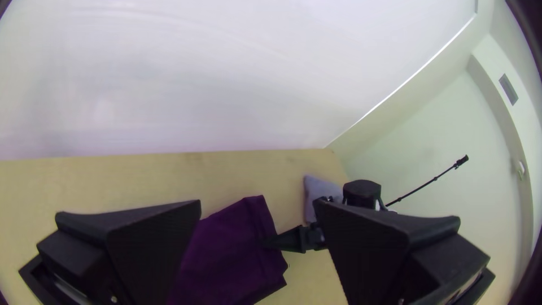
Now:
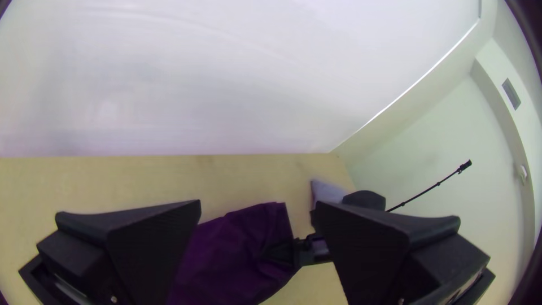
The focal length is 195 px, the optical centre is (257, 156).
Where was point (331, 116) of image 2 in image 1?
[324, 111]
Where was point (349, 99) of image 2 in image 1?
[342, 93]
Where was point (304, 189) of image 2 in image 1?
[296, 185]
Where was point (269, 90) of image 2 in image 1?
[259, 85]
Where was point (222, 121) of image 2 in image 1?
[213, 118]
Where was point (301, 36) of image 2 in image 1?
[291, 30]
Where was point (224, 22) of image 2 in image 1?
[212, 17]
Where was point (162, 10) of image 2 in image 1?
[148, 7]
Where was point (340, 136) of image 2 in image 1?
[334, 132]
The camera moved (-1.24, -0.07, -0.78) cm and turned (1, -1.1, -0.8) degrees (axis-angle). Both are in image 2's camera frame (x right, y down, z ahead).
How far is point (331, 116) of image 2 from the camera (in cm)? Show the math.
Same point in image 1: (324, 111)
Lens distortion: small
Corrected for the turn = (324, 111) rotated by (-1, 1.1, 0.8) degrees = (329, 115)
Parallax in x = 329 - 331 = -2 px, too small to triangulate
Estimated depth ~ 76.0 cm
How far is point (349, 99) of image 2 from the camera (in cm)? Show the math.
Same point in image 1: (342, 93)
Lens distortion: too large to triangulate
Estimated depth ~ 68.2 cm
